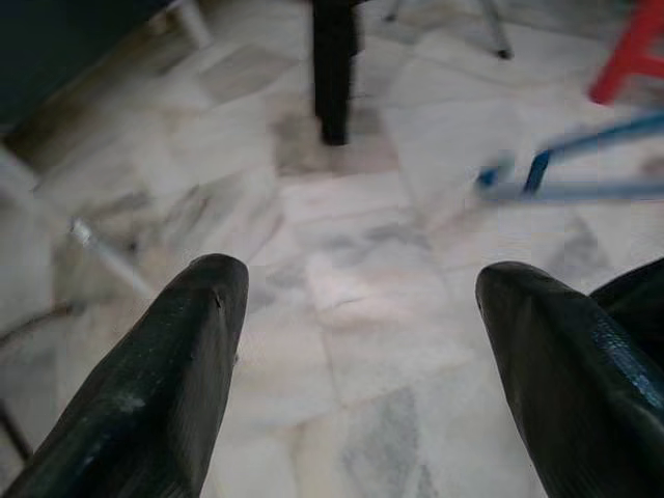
distance camera the point at [514, 309]
Roughly is fine. Answer in a sentence.
The estimated depth of the point at [514, 309] from the camera is 8 centimeters.
What depth does the camera see the point at [330, 129] at? Roughly is fine. Answer in a sentence.
From the look of it, the point at [330, 129] is 102 centimeters from the camera.
How far from the camera would you say the point at [9, 321] is? Roughly is fine. Answer in a sentence.
Along the camera's viewing axis, the point at [9, 321] is 97 centimeters out.
Looking at this photo, what's the depth of the point at [27, 367]? Roughly is fine. Answer in a sentence.
The range from the camera to the point at [27, 367] is 89 centimeters.
Tell me if the point at [445, 459] is farther away than the point at [295, 159]. Reply YES or NO.
NO
Please report the distance between the lens and the point at [333, 175]. Roughly is fine. Answer in a sentence.
The distance from the camera to the point at [333, 175] is 103 centimeters.
How far do you reckon the point at [333, 175] is from the point at [330, 129]? Roughly is fine. Answer in a sentence.
The real-world distance between the point at [333, 175] and the point at [330, 129] is approximately 11 centimeters.
